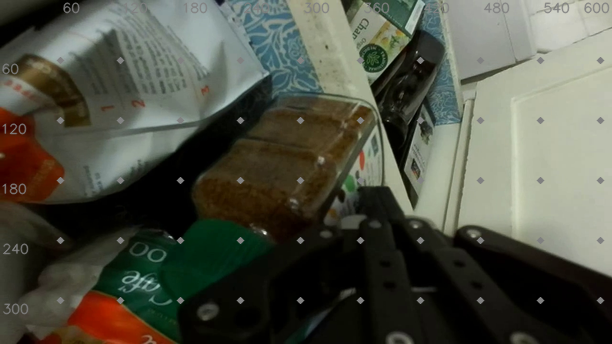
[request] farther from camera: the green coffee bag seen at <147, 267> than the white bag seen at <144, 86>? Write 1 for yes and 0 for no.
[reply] 1
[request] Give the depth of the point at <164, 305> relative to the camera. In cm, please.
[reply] 15.4 cm
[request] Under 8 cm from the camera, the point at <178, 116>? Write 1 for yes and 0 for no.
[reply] 0
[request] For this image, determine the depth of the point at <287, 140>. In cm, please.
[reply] 16.1 cm
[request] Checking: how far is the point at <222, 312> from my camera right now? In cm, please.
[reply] 8.5 cm
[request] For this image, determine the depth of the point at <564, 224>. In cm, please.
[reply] 25.3 cm
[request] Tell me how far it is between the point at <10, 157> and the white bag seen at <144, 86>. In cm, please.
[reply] 5.0 cm
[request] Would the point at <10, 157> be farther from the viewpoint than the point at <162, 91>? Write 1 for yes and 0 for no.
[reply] 0
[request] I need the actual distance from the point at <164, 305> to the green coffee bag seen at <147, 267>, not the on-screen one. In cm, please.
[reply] 2.0 cm
